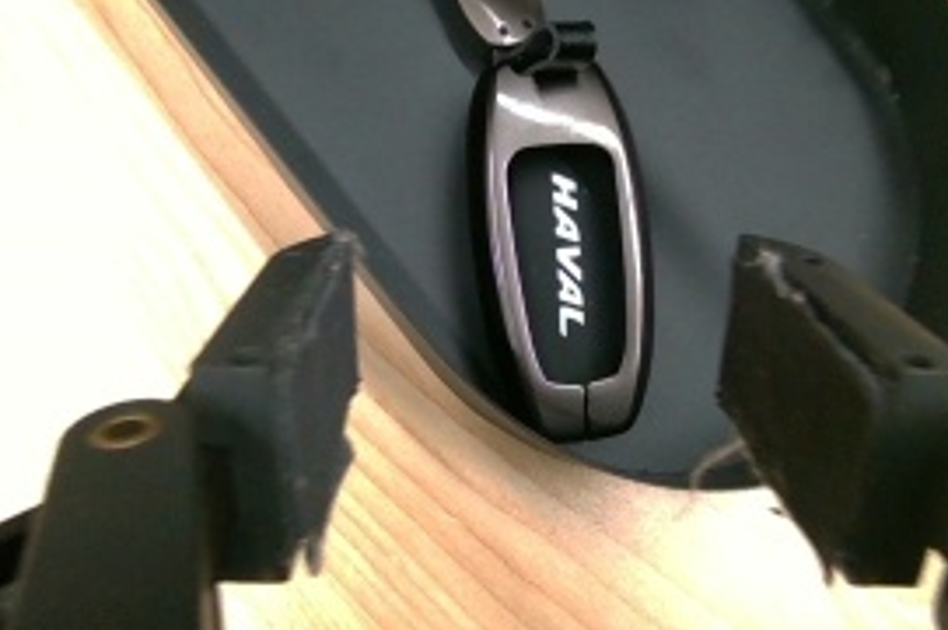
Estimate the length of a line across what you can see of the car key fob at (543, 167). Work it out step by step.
Physical size: about 3.7 cm
Edges: (474, 180), (629, 153)
Size in pixels = sqrt((629 - 474)^2 + (180 - 153)^2) = 157 px
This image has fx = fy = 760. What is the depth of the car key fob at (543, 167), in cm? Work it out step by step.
Distance = focal length * physical size / size in pixels = 760 * 3.7 / 157 = 17.9 cm
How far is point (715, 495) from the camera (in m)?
0.186
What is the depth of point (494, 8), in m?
0.191
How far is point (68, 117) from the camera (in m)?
0.179
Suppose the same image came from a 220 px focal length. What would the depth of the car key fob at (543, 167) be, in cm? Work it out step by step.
Distance = focal length * physical size / size in pixels = 220 * 3.7 / 157 = 5.2 cm
